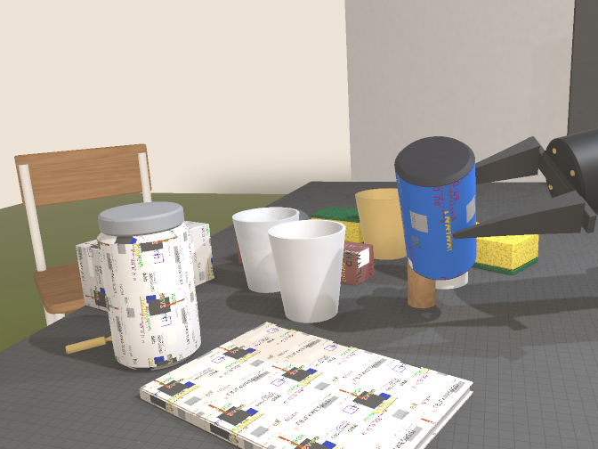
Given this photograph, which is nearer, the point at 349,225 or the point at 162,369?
the point at 162,369

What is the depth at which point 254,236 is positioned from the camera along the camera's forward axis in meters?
0.626

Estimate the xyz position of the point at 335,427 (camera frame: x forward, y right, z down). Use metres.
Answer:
(0.370, 0.025, 0.136)

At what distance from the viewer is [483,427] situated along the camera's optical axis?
37.2 cm

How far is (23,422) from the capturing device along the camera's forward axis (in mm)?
420

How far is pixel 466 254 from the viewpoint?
19.38 inches

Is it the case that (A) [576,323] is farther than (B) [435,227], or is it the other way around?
(A) [576,323]

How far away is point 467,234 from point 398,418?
0.561 feet

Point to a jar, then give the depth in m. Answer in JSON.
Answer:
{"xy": [149, 284], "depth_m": 0.462}

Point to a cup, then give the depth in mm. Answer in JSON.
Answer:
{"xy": [260, 244], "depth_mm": 628}

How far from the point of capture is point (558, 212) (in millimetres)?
446

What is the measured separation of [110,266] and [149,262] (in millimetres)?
34

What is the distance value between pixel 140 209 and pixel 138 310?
0.282 feet

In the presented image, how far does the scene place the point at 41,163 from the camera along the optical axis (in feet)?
6.119

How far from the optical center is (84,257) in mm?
625

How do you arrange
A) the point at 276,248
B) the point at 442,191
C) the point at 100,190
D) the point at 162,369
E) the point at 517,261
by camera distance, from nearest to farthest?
the point at 442,191 → the point at 162,369 → the point at 276,248 → the point at 517,261 → the point at 100,190

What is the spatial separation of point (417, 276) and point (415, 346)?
9.4 cm

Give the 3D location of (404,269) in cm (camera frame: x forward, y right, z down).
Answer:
(70.1, 13.5, 5.8)

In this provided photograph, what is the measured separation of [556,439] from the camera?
35.4cm

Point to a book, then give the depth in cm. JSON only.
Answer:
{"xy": [308, 395], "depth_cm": 41.1}
